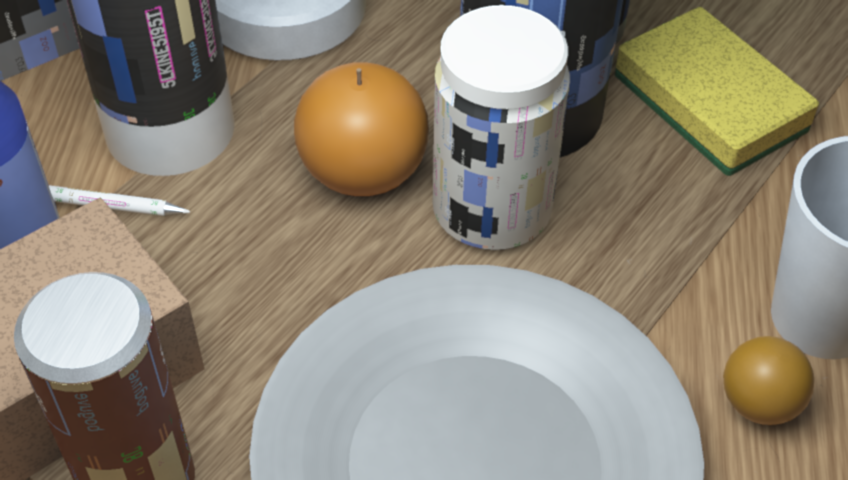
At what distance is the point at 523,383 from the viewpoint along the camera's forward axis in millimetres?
617

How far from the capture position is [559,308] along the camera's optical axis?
63.0 cm

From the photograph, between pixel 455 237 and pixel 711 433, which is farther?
pixel 455 237

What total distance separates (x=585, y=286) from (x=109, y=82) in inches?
10.85

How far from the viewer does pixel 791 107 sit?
2.331ft

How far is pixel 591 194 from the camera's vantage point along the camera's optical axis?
2.301ft

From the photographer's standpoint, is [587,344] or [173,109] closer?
[587,344]

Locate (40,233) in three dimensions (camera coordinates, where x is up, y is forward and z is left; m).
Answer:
(0.003, 0.604, 0.187)

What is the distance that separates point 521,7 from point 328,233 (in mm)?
162

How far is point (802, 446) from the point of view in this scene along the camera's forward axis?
0.60 m

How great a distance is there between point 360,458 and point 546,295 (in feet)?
0.42

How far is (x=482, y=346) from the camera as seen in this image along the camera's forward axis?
62.8 centimetres

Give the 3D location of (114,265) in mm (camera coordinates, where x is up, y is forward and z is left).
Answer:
(-12, 592, 148)

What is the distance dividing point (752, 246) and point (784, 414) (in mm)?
124

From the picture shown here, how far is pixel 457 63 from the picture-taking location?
59.0cm

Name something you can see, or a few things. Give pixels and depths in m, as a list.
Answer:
- jar (498, 125): 0.594 m
- sponge (715, 90): 0.719 m

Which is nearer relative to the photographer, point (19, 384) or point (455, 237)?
point (19, 384)

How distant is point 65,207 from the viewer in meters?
0.69
